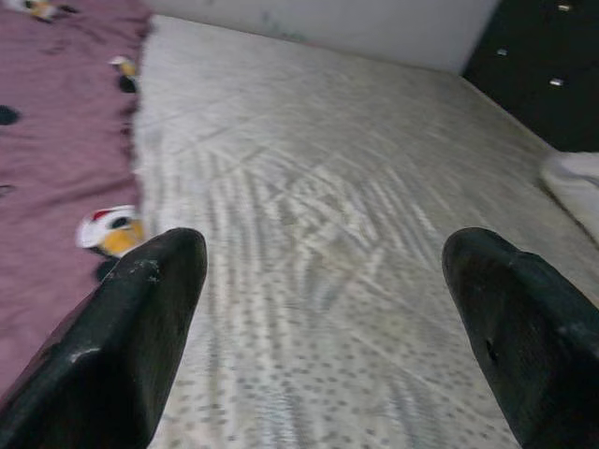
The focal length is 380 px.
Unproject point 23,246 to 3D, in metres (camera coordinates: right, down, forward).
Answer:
(-0.310, 0.025, 0.419)

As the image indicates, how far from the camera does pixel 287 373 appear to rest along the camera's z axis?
41.3cm

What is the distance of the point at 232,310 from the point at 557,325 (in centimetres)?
42.1

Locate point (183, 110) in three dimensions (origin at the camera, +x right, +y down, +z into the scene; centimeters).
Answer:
(-24.3, -23.2, 77.4)

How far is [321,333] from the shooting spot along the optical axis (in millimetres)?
462

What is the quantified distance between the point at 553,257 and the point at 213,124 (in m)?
0.716

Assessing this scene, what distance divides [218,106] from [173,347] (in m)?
0.812

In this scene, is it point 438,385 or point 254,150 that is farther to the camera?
point 254,150

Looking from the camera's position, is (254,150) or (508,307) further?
(254,150)

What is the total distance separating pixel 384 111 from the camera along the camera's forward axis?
1.062 meters

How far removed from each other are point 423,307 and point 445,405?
138 millimetres

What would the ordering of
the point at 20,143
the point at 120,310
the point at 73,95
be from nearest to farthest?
the point at 120,310 → the point at 20,143 → the point at 73,95

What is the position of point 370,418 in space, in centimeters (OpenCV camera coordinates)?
(7.1, 20.6, 40.0)

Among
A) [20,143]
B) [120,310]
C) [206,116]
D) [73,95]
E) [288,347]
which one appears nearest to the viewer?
[120,310]

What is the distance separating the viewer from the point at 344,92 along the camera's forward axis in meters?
1.091

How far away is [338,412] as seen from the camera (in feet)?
1.296

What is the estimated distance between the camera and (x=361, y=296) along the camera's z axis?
0.523 metres

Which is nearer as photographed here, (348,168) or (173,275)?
(173,275)

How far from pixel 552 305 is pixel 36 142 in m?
0.656

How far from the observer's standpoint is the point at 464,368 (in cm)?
47.7

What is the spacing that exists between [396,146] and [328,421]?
2.233 feet

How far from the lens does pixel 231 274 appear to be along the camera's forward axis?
1.621 feet

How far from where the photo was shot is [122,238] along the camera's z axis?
463mm
